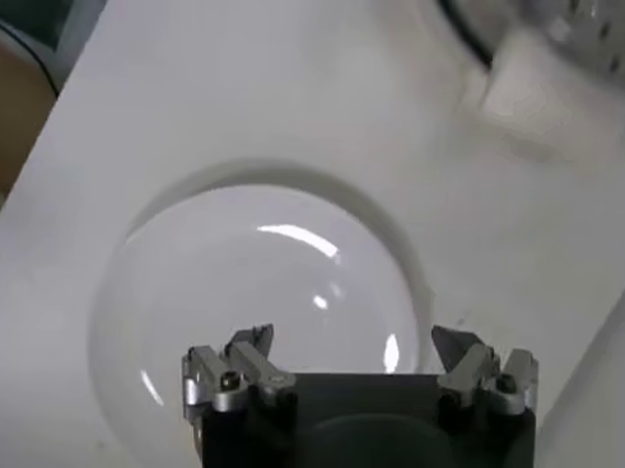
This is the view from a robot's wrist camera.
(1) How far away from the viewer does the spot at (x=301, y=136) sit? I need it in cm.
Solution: about 41.6 centimeters
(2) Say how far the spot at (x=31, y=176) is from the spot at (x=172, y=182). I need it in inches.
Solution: about 5.0 inches
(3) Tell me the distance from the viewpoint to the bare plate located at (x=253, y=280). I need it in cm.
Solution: about 42.3 centimeters
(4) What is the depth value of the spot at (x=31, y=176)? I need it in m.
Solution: about 0.401 meters
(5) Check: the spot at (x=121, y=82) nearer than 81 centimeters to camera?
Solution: yep
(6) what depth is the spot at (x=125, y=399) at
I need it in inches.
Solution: about 16.9 inches
